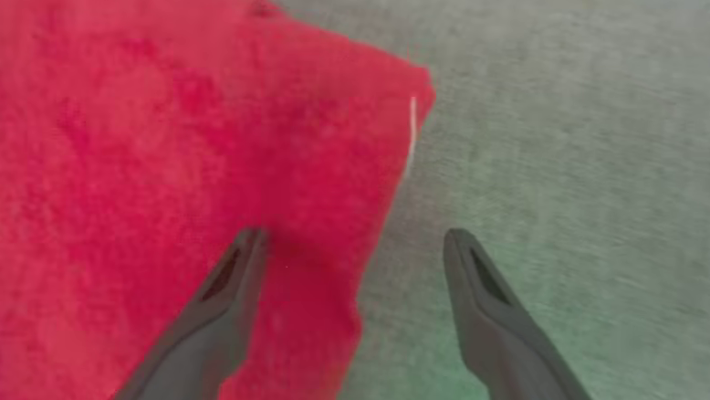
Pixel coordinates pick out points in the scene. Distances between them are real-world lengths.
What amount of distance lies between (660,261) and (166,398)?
0.122 m

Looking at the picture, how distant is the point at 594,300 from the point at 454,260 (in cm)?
4.4

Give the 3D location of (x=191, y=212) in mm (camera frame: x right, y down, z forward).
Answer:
(-42, 3, 115)

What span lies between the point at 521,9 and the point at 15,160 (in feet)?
0.485

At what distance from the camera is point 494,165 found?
122 millimetres

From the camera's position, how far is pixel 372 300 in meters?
0.117

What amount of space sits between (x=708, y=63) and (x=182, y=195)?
15.5 cm

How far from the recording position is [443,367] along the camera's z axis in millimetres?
115

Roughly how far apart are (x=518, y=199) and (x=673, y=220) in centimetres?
4.3

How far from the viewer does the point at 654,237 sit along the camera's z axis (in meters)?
0.122

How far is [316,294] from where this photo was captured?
0.368 ft

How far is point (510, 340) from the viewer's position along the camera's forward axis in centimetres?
8.0

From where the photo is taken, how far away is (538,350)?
0.256 feet

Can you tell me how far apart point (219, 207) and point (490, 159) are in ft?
0.238

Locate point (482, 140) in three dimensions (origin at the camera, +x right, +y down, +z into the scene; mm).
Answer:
(35, -16, 123)

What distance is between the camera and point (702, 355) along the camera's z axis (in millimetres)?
121

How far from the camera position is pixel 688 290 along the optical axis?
0.122 meters

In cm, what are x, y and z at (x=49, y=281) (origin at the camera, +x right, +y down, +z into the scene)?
(-7.7, 2.1, 11.4)
